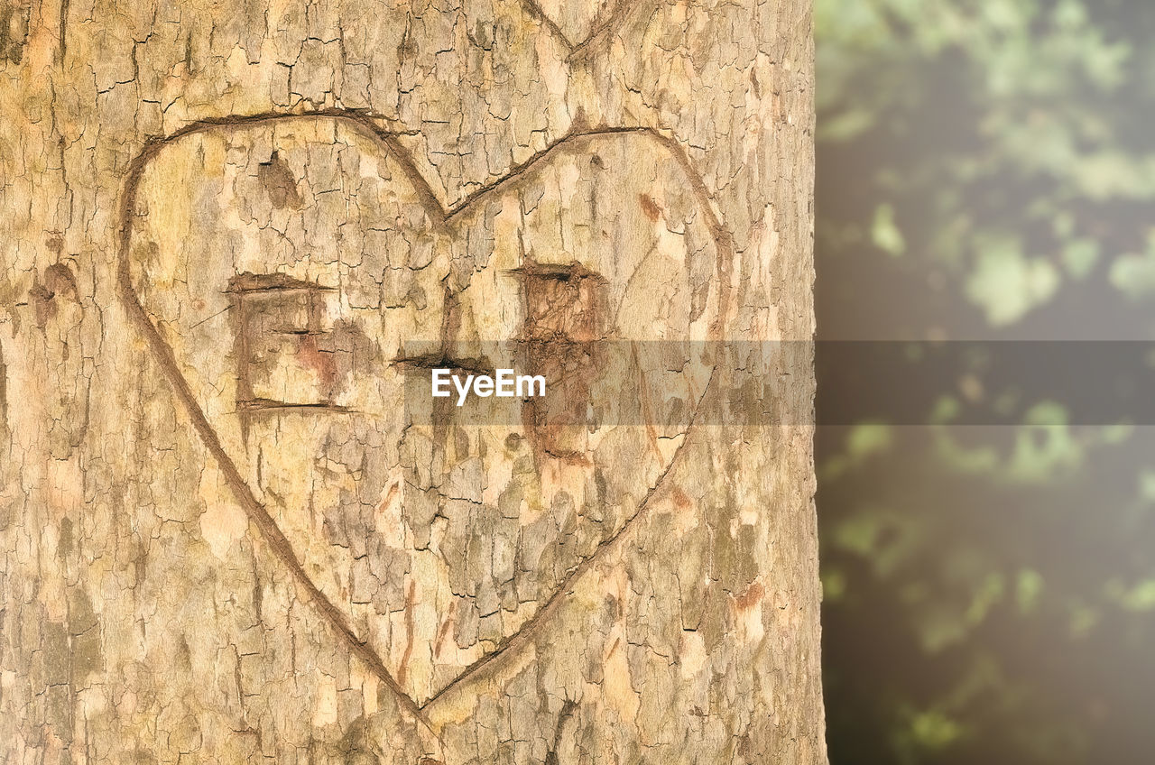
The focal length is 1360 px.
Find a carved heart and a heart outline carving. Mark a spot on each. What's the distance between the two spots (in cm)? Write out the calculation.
Carved heart: pixel (337, 326), depth ~ 53.9 cm
Heart outline carving: pixel (436, 216), depth ~ 54.1 cm
Gap across the image ~ 5.8 cm
Depth gap = 54.1 - 53.9 = 0.2 cm
Straight-line distance = sqrt(gap across the image**2 + depth gap**2) = sqrt(5.8**2 + 0.2**2) = 5.8 cm
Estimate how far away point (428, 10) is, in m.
0.544
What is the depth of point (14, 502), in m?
0.551
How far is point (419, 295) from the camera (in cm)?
53.9
